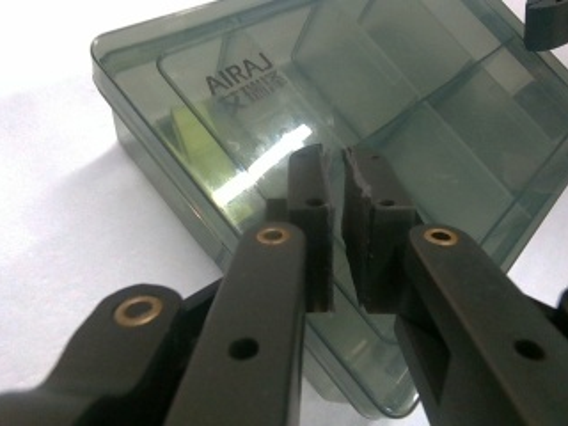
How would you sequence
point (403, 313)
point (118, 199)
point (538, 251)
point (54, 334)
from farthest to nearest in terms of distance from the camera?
point (538, 251) > point (118, 199) > point (54, 334) > point (403, 313)

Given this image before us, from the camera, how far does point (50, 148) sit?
143 millimetres

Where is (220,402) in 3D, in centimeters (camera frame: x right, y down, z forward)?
(-0.7, 2.2, 4.6)

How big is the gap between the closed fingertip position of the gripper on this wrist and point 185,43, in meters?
0.078

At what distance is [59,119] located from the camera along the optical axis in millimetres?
148

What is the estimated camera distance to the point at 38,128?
145 mm

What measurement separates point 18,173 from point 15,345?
57 millimetres

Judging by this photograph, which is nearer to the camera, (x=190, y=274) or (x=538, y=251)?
(x=190, y=274)

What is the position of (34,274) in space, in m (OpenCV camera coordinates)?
(-0.078, 0.019, 0.125)

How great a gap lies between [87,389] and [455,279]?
57mm

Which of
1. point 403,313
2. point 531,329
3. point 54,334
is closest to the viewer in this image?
point 531,329

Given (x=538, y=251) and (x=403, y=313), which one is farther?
(x=538, y=251)

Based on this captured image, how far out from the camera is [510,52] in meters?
0.200

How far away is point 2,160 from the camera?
13.7cm

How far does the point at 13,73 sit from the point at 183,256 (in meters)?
0.095

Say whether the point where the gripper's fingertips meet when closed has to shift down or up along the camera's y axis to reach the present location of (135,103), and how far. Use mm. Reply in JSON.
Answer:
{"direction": "up", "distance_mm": 28}

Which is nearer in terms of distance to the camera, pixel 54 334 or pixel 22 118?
pixel 54 334

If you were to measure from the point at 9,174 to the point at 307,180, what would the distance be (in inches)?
4.16

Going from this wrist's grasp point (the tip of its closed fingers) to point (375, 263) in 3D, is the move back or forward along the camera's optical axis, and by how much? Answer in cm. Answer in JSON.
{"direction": "back", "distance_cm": 1.9}

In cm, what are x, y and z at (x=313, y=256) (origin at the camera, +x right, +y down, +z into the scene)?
(0.7, 1.0, 8.8)

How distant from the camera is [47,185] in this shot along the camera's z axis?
0.451 feet

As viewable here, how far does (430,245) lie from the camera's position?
7.4 cm

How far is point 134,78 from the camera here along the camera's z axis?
0.123 metres

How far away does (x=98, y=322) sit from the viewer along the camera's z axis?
0.199ft

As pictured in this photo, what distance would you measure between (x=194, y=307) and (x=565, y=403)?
5.8 cm

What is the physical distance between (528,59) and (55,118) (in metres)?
0.230

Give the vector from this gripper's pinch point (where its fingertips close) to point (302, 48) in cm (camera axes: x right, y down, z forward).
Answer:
(-0.3, -7.4, 7.8)
